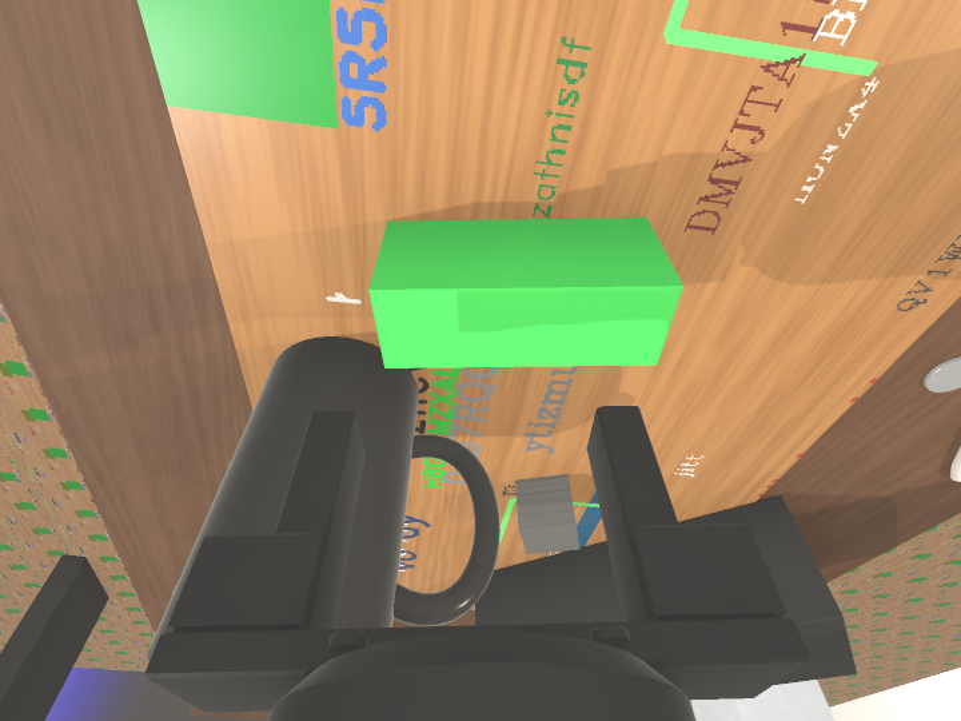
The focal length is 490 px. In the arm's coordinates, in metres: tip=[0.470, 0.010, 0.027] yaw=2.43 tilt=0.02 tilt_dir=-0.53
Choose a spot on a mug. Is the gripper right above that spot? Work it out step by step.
Mug: at (382, 489)
Where the gripper would land: (476, 324)
Offset right in the picture ≈ -0.032 m
Offset up in the picture ≈ -0.054 m
Picture right, in the arm's axes = (cos(yaw), sin(yaw)) = (cos(2.43), sin(2.43)) = (-0.757, 0.653)
Picture up, in the arm's axes = (-sin(yaw), cos(yaw)) = (-0.653, -0.757)
Move = offset right × picture right + offset up × picture up = -0.032 × (-0.757, 0.653) + (-0.054) × (-0.653, -0.757) = (0.059, 0.020) m
New position = tip + move = (0.470, 0.010) + (0.059, 0.020) = (0.529, 0.030) m
Distance to move = √(0.059² + 0.020²) = 0.062 m
Lined up (within 0.02 m)? 0.062 ≥ 0.02, so no
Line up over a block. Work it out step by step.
Block: at (522, 293)
Where the gripper would land: (476, 324)
Offset right in the picture ≈ 0.013 m
Offset up in the picture ≈ 0.011 m
Picture right, in the arm's axes = (cos(yaw), sin(yaw)) = (cos(2.43), sin(2.43)) = (-0.757, 0.653)
Picture up, in the arm's axes = (-sin(yaw), cos(yaw)) = (-0.653, -0.757)
Move = offset right × picture right + offset up × picture up = 0.013 × (-0.757, 0.653) + 0.011 × (-0.653, -0.757) = (-0.017, 0.000) m
New position = tip + move = (0.470, 0.010) + (-0.017, 0.000) = (0.453, 0.010) m
Distance to move = √((-0.017)² + 0.000²) = 0.017 m
Already lined up (within 0.02 m)? 0.017 < 0.02, so yes
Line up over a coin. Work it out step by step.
Coin: at (944, 377)
Where the gripper would land: (476, 324)
Offset right in the picture ≈ 0.209 m
Offset up in the picture ≈ -0.065 m
Picture right, in the arm's axes = (cos(yaw), sin(yaw)) = (cos(2.43), sin(2.43)) = (-0.757, 0.653)
Picture up, in the arm's axes = (-sin(yaw), cos(yaw)) = (-0.653, -0.757)
Move = offset right × picture right + offset up × picture up = 0.209 × (-0.757, 0.653) + (-0.065) × (-0.653, -0.757) = (-0.116, 0.186) m
New position = tip + move = (0.470, 0.010) + (-0.116, 0.186) = (0.354, 0.196) m
Distance to move = √((-0.116)² + 0.186²) = 0.219 m
Already lined up (within 0.02 m)? 0.219 ≥ 0.02, so no
